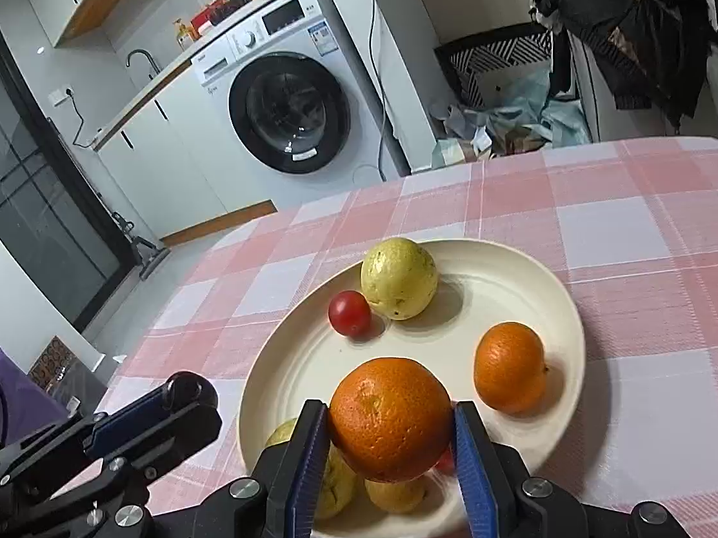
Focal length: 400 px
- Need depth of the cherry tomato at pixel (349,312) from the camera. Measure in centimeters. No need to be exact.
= 25
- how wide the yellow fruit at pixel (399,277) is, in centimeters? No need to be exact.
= 5
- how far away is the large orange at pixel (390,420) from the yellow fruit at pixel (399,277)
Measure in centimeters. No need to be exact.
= 13
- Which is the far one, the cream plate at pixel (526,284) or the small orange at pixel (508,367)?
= cream plate
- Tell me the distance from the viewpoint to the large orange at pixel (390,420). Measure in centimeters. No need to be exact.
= 11
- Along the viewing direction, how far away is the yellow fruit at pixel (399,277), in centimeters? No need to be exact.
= 22
